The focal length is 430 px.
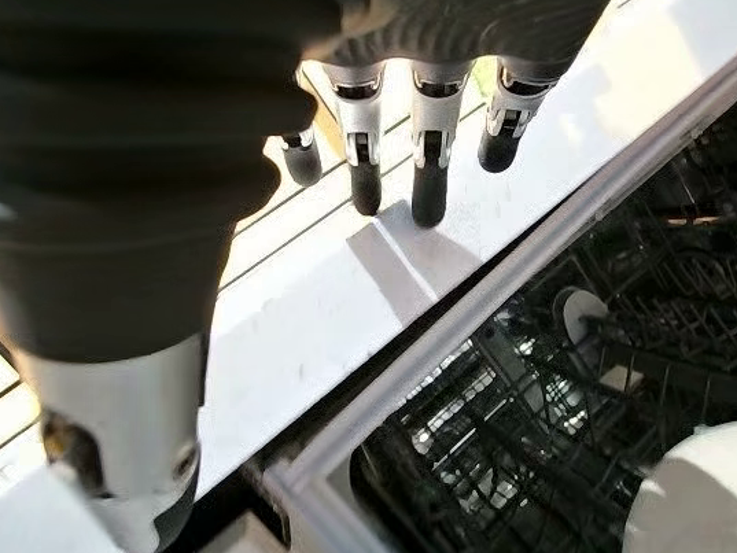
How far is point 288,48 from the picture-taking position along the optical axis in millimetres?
56

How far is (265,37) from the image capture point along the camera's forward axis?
0.171 ft

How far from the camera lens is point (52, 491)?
0.137 m

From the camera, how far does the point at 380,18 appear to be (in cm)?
7.1

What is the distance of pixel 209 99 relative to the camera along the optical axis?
52 millimetres

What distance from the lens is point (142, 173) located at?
0.164 ft

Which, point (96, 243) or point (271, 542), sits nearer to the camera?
point (96, 243)

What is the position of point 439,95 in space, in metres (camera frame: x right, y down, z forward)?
(0.020, -0.052, 0.125)

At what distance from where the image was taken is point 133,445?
6.8 centimetres

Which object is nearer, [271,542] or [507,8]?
[507,8]

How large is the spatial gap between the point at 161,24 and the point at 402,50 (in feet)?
0.174

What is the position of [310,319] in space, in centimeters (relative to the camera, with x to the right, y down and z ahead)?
(-2.2, 1.7, 16.8)

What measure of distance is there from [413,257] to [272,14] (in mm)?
137

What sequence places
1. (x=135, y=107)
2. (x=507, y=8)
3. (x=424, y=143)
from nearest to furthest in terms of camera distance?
(x=135, y=107)
(x=507, y=8)
(x=424, y=143)

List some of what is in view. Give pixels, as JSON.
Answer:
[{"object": "plate", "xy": [736, 516]}]

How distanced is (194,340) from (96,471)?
26 millimetres

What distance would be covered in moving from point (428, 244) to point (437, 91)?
0.074 metres

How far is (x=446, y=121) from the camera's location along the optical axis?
13.9 cm
